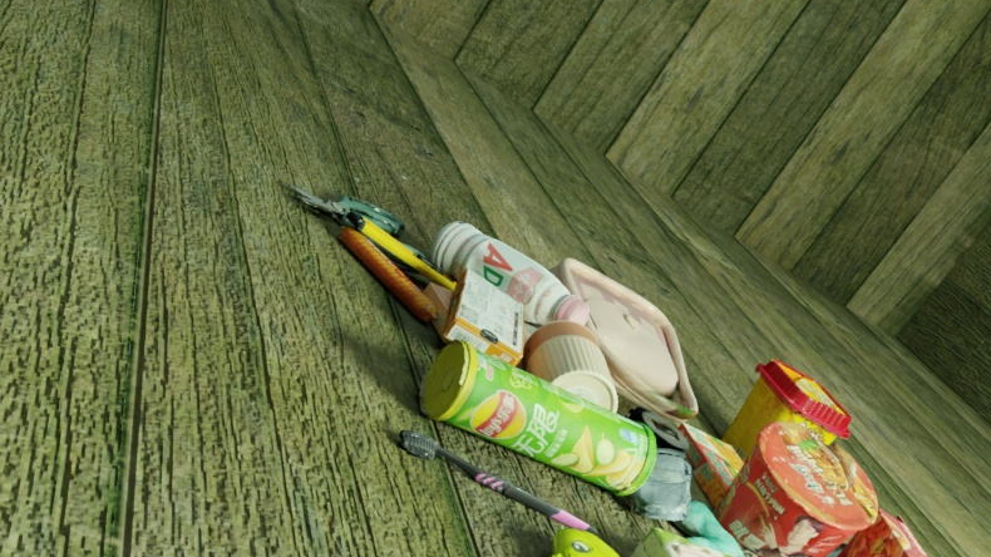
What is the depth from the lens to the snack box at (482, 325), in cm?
120.6
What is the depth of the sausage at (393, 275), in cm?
117.7
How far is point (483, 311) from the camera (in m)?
1.132
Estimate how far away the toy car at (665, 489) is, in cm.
109.3
